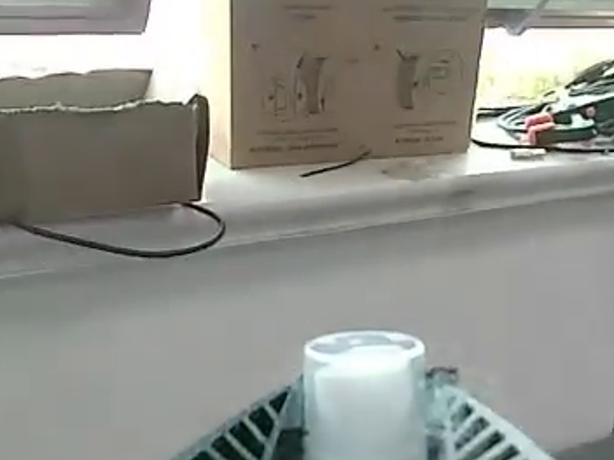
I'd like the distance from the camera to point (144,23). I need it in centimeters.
Looking through the camera, point (144,23) is about 92.0 cm away.
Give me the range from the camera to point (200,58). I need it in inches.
Point (200,58) appears at a camera distance of 22.4 in.
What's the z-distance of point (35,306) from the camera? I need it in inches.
Point (35,306) sits 17.4 in from the camera.
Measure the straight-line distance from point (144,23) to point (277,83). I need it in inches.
A straight line from point (144,23) to point (277,83) would be 17.5 in long.
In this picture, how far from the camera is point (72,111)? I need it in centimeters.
Along the camera's viewing axis, point (72,111) is 39.2 cm out.
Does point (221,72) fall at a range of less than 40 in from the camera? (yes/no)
yes
